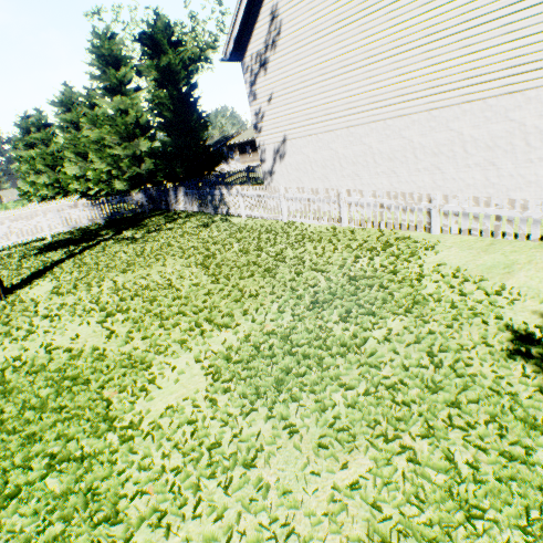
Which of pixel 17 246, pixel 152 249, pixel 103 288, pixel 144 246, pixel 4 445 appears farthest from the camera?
pixel 17 246

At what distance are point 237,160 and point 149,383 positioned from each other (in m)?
61.3

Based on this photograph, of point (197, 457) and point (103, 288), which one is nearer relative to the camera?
point (197, 457)

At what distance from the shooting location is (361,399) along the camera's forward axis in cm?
360

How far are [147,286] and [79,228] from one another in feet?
48.9

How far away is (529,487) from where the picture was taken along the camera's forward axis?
2613mm

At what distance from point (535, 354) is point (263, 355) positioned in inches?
118

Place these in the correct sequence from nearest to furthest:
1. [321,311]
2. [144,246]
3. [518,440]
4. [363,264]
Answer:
[518,440] < [321,311] < [363,264] < [144,246]

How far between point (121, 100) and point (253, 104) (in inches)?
752

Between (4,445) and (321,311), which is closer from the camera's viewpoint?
(4,445)

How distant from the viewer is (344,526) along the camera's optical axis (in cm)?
258

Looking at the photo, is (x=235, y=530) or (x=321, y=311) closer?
(x=235, y=530)

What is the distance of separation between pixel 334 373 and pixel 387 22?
8966mm

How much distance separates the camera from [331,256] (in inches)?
293

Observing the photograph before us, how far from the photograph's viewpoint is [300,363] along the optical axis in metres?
4.25

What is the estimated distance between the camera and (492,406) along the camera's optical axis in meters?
3.17

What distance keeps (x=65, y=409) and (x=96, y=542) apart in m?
1.91

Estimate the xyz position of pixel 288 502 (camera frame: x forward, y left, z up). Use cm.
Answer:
(275, -13, -168)

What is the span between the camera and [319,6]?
31.6 ft

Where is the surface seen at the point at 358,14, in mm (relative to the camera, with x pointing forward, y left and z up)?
(8879, -2347, 6887)

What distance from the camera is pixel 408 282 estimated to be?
5.54 metres

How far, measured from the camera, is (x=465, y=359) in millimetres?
3886

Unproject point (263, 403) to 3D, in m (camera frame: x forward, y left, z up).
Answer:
(3.71, 0.07, -1.31)
